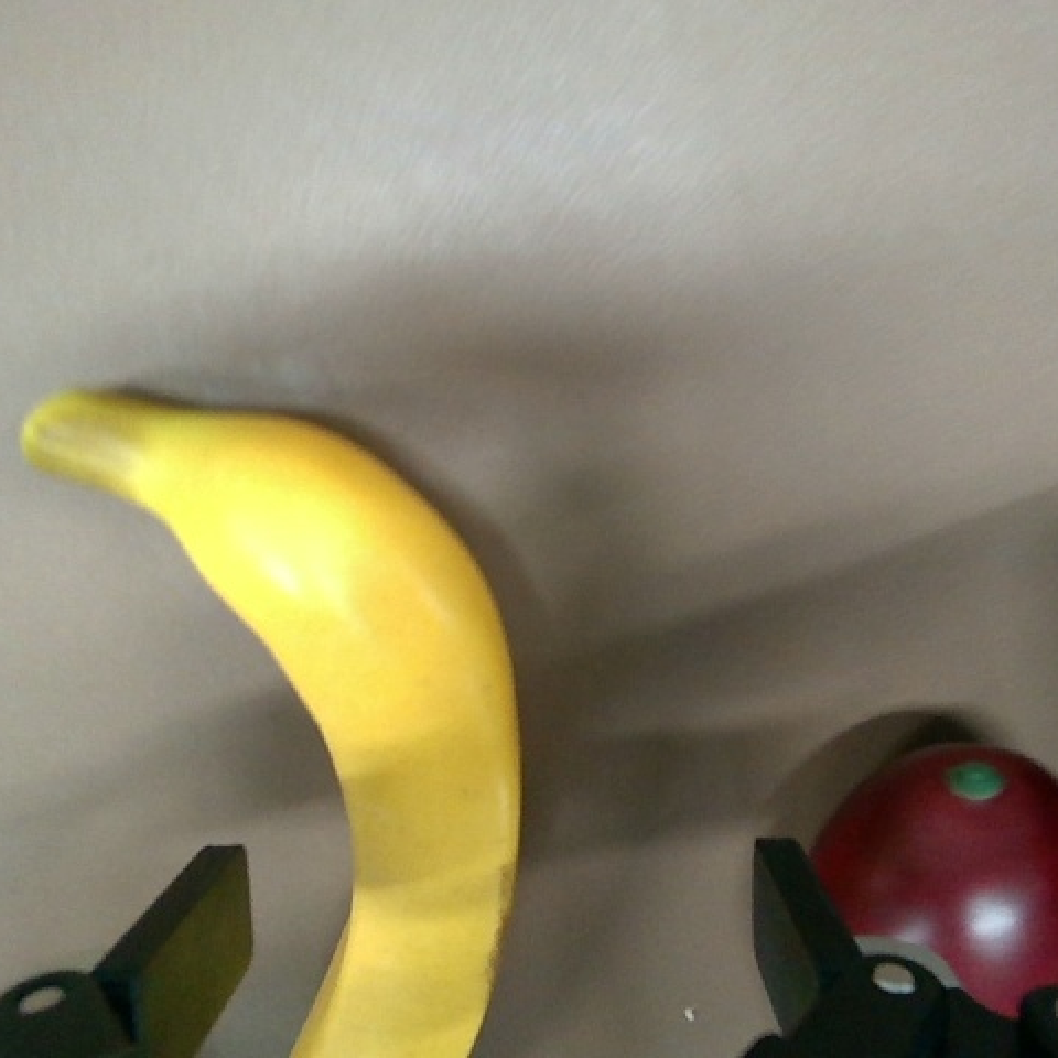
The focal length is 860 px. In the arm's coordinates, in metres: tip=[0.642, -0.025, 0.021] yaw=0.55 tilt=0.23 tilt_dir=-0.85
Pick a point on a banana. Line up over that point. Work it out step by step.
Banana: pixel (378, 664)
Where the gripper would land: (506, 861)
Offset right in the picture ~ -0.020 m
Offset up in the picture ~ 0.045 m
Picture right, in the arm's axes = (cos(yaw), sin(yaw)) = (cos(0.55), sin(0.55)) = (0.853, 0.523)
Picture up, in the arm's axes = (-sin(yaw), cos(yaw)) = (-0.523, 0.853)
Move = offset right * picture right + offset up * picture up = -0.020 * (0.853, 0.523) + 0.045 * (-0.523, 0.853) = (-0.041, 0.028) m
New position = tip + move = (0.642, -0.025) + (-0.041, 0.028) = (0.601, 0.003) m
Distance to move = sqrt((-0.041)**2 + 0.028**2) = 0.050 m
Lined up to begin with (within 0.02 m)? 0.050 >= 0.02, so no
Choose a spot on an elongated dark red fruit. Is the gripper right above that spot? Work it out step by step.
Elongated dark red fruit: pixel (973, 871)
Where the gripper would land: (506, 861)
Offset right in the picture ~ 0.084 m
Offset up in the picture ~ 0.006 m
Picture right, in the arm's axes = (cos(yaw), sin(yaw)) = (cos(0.55), sin(0.55)) = (0.853, 0.523)
Picture up, in the arm's axes = (-sin(yaw), cos(yaw)) = (-0.523, 0.853)
Move = offset right * picture right + offset up * picture up = 0.084 * (0.853, 0.523) + 0.006 * (-0.523, 0.853) = (0.069, 0.049) m
New position = tip + move = (0.642, -0.025) + (0.069, 0.049) = (0.711, 0.024) m
Distance to move = sqrt(0.069**2 + 0.049**2) = 0.085 m
Lined up (within 0.02 m)? 0.085 >= 0.02, so no
